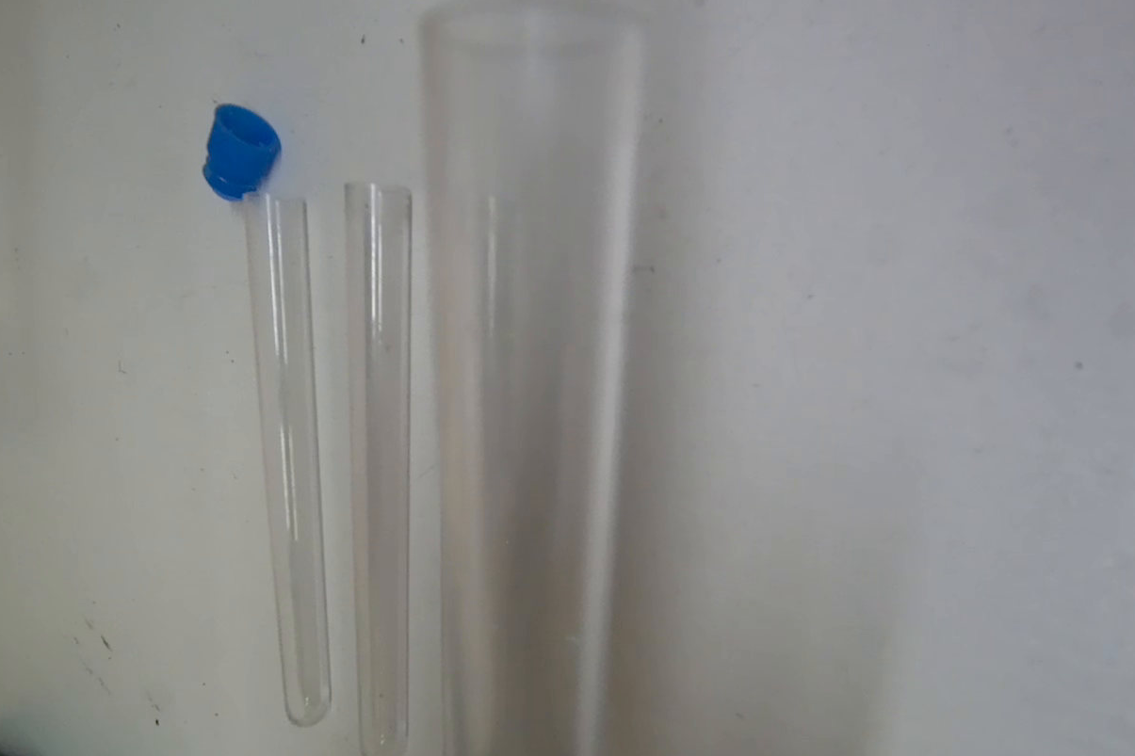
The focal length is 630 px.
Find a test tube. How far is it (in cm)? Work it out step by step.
Position in the image: (269, 215)
Opposite edges: (273, 196), (314, 722)
Size in pixels = √((314 - 273)² + (722 - 196)²) = 528 px
Actual size ≈ 15.5 cm
Depth = focal length × actual size / size in pixels = 630 × 15.5 / 528 = 18.5 cm
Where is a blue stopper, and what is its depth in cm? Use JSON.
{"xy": [244, 140], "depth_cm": 16.6}
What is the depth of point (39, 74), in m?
0.235
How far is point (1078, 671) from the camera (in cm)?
9.8
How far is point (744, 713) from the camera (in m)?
0.129
